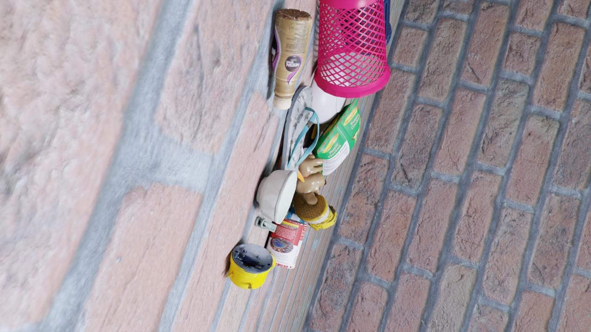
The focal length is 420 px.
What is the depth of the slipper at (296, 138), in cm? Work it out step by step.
Edge pixels: (308, 85), (297, 178)
True size across the line of sight ≈ 21.2 cm
Size in pixels = sqrt((308 - 297)^2 + (178 - 85)^2) = 94 px
Distance = focal length * true size / size in pixels = 420 * 21.2 / 94 = 94.7 cm
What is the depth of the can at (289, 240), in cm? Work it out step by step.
Edge pixels: (292, 220), (277, 265)
True size across the line of sight ≈ 12.4 cm
Size in pixels = sqrt((292 - 277)^2 + (265 - 220)^2) = 47 px
Distance = focal length * true size / size in pixels = 420 * 12.4 / 47 = 110.8 cm
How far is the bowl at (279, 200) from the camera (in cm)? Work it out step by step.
Edge pixels: (289, 170), (272, 221)
True size across the line of sight ≈ 11.5 cm
Size in pixels = sqrt((289 - 272)^2 + (221 - 170)^2) = 54 px
Distance = focal length * true size / size in pixels = 420 * 11.5 / 54 = 89.4 cm
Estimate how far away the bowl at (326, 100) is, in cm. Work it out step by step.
Edge pixels: (311, 85), (344, 105)
True size across the line of sight ≈ 10.3 cm
Size in pixels = sqrt((344 - 311)^2 + (105 - 85)^2) = 39 px
Distance = focal length * true size / size in pixels = 420 * 10.3 / 39 = 110.9 cm
